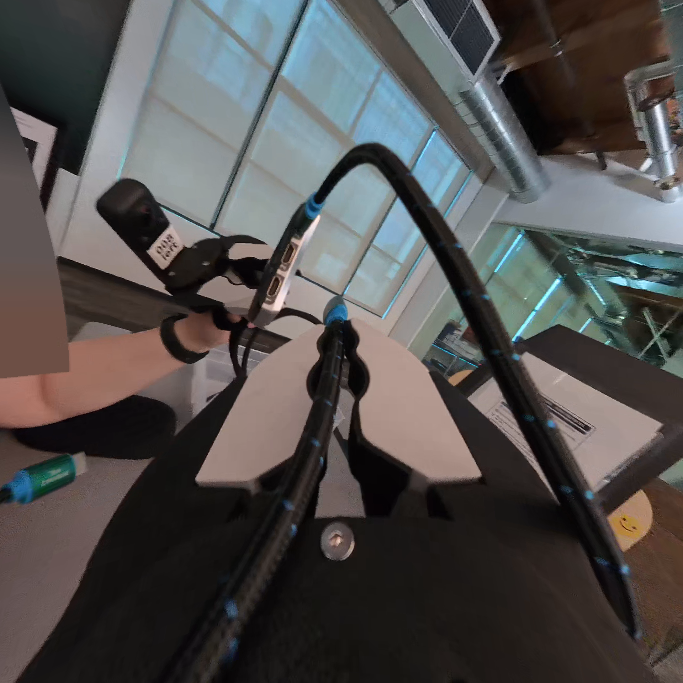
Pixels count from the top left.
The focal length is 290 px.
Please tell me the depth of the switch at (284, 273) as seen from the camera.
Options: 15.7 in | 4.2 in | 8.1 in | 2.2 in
8.1 in
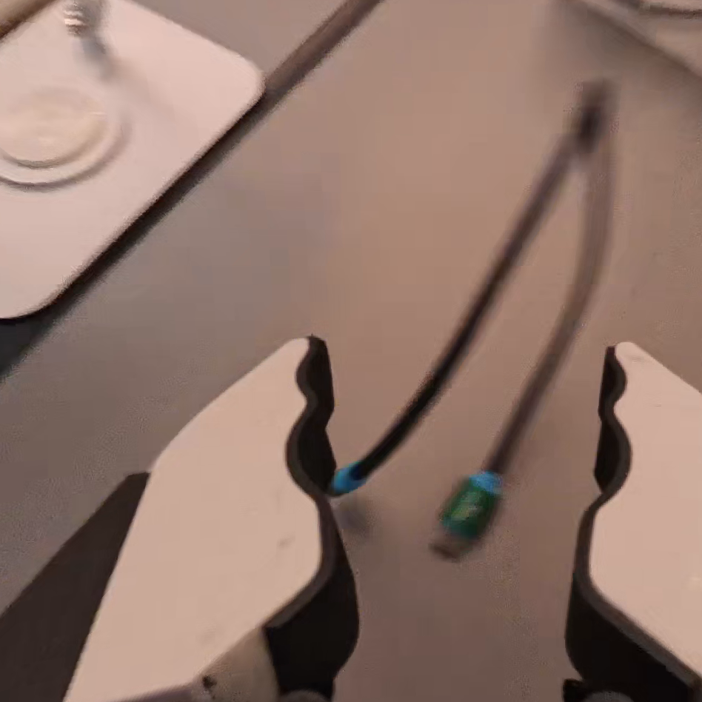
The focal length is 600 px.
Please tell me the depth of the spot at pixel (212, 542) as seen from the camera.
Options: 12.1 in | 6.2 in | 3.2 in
3.2 in
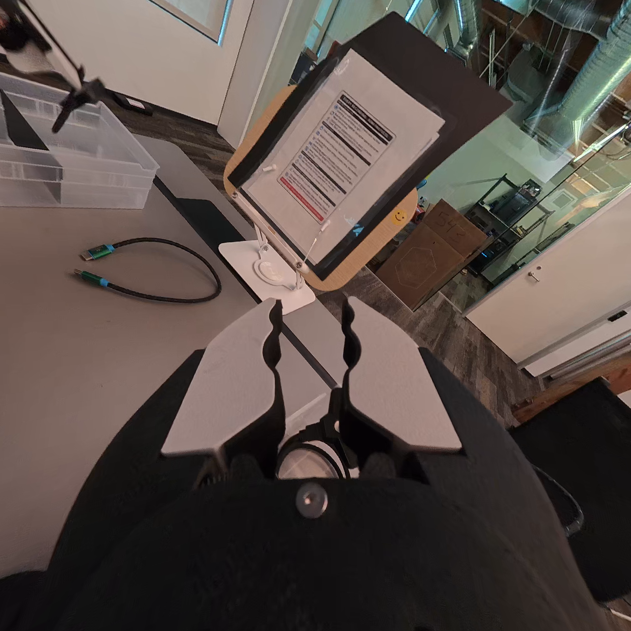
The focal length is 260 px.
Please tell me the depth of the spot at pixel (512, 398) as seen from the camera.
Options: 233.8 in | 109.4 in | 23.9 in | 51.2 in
109.4 in
